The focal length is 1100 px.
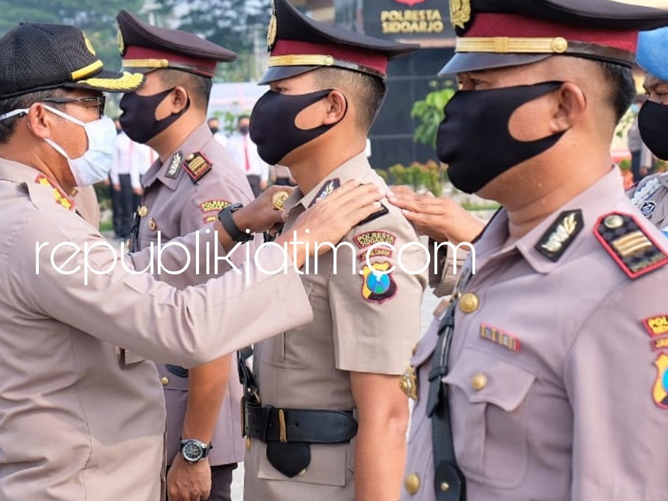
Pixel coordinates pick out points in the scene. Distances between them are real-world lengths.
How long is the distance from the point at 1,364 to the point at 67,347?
0.58ft

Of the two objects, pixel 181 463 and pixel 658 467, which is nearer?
pixel 658 467

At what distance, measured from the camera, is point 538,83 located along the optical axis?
86.7 inches

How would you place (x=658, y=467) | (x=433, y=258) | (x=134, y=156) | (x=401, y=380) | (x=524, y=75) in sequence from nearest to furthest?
1. (x=658, y=467)
2. (x=524, y=75)
3. (x=401, y=380)
4. (x=433, y=258)
5. (x=134, y=156)

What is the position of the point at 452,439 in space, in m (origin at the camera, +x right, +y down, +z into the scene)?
(0.23, 0.37, 2.15)

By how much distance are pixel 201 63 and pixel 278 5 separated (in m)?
1.20

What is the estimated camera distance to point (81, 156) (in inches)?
121

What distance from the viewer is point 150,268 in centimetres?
360

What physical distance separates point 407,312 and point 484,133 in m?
0.90

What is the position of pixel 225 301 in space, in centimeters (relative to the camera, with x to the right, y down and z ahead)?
(-27, 13, 275)

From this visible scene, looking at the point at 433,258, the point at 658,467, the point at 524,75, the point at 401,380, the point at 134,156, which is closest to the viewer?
the point at 658,467

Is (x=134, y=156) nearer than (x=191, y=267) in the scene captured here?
No

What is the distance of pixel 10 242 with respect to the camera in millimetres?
2751

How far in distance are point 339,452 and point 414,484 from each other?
0.88 meters

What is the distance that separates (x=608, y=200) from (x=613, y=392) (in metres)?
0.43

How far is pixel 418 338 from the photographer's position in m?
2.90

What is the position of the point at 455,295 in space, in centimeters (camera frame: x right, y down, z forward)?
(26, 10, 238)

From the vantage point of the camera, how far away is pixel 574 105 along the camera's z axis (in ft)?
7.13

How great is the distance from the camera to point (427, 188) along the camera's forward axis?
20.5 m

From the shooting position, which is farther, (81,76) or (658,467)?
(81,76)

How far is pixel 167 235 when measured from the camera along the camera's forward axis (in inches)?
167

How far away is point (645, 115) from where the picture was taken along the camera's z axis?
11.4 feet

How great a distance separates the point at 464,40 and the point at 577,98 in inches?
11.3
